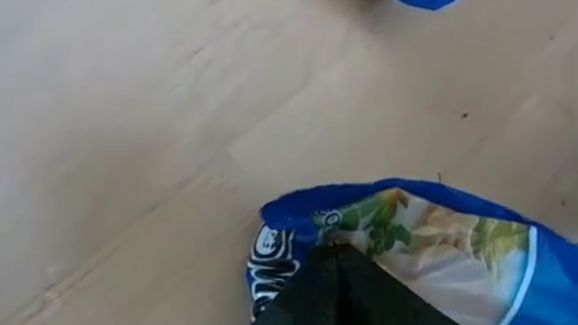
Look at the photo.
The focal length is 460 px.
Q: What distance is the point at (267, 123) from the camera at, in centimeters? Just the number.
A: 10.1
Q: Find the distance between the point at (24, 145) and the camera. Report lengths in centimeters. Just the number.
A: 8.7
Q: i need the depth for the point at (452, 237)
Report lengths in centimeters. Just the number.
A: 10.0
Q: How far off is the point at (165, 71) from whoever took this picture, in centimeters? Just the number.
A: 9.4
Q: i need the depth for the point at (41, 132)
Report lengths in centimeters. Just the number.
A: 8.7
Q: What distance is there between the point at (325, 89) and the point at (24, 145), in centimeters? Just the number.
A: 6.3
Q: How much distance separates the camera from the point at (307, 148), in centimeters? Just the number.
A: 10.4
